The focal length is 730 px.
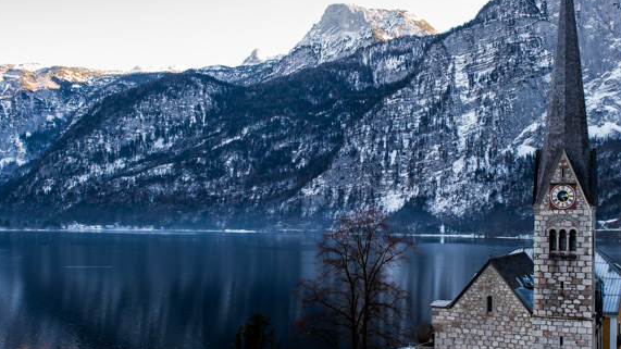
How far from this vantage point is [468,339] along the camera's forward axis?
31.3 m

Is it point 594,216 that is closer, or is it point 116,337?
point 594,216

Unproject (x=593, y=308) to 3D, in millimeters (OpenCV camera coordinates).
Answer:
(11739, 5550, 29485)

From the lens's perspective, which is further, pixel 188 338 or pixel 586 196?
pixel 188 338

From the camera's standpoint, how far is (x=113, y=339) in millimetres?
77173

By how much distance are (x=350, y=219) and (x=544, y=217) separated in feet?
45.3

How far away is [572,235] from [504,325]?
4.82 metres

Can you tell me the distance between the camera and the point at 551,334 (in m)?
29.9

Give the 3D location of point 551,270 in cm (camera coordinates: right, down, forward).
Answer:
(1020, 404, 3016)

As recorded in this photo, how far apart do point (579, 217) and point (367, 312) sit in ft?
40.6

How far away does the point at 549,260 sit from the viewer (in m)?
30.3

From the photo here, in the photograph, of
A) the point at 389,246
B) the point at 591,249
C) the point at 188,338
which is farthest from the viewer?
the point at 188,338

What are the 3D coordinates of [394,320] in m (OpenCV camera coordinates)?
(9.14, 15.90, 78.35)

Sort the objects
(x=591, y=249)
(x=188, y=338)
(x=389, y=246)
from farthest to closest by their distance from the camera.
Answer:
(x=188, y=338)
(x=389, y=246)
(x=591, y=249)

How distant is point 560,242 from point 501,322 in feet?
13.9

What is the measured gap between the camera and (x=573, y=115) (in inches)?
1223

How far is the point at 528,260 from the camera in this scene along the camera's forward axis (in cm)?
3833

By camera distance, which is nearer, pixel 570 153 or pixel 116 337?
pixel 570 153

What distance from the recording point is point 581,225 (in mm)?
29955

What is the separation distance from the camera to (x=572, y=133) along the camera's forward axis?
30877 mm

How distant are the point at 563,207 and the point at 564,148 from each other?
98.5 inches

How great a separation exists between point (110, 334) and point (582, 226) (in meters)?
62.0

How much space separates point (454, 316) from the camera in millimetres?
31567
